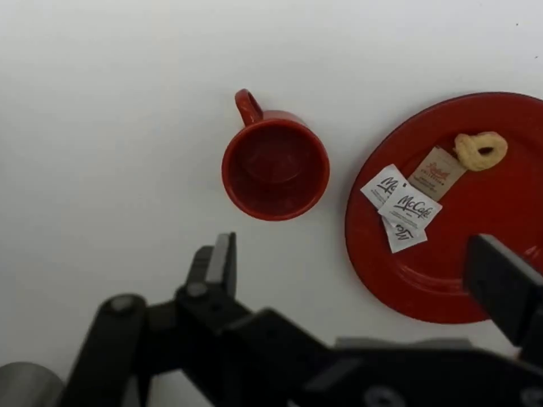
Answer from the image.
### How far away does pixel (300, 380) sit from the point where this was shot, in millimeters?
Depth: 79 mm.

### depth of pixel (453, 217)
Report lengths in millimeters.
That's 451 mm.

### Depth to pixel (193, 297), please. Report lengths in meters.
Approximately 0.111 m.

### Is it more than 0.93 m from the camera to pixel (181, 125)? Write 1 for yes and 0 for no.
0

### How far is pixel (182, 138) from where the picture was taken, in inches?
Close to 16.8 in.

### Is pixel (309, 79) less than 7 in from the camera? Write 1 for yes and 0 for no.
0

